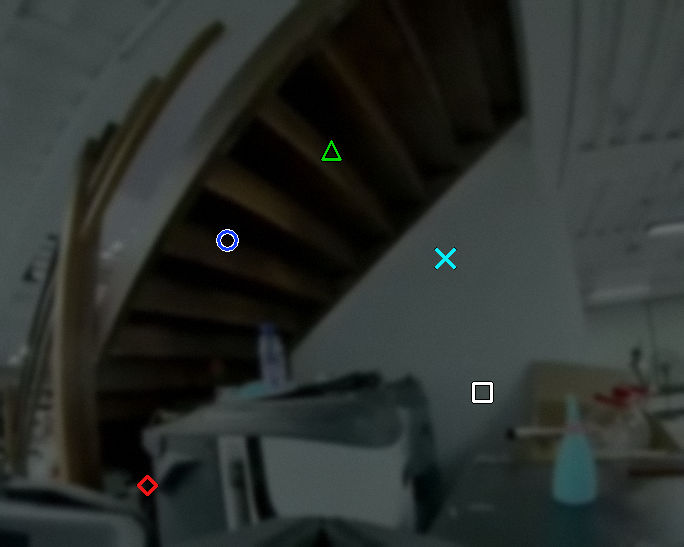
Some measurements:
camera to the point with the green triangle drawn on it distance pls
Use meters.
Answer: ~1.40 m
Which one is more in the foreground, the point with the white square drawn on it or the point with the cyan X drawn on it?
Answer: the point with the white square drawn on it
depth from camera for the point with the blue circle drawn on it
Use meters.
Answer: ~1.41 m
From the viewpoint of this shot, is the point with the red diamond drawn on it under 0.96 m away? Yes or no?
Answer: no
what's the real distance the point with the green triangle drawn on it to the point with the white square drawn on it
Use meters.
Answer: ~1.42 m
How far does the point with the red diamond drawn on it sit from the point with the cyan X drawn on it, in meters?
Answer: ~2.18 m
